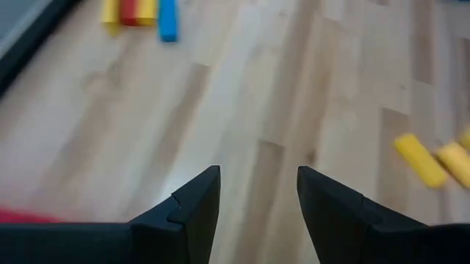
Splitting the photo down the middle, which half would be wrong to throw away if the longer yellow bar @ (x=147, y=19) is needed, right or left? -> Left.
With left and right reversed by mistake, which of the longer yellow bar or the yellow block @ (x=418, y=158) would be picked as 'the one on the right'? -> The longer yellow bar.
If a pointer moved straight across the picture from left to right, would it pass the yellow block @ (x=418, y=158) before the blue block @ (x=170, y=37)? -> No.
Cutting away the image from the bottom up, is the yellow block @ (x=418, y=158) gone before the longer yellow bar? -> Yes.
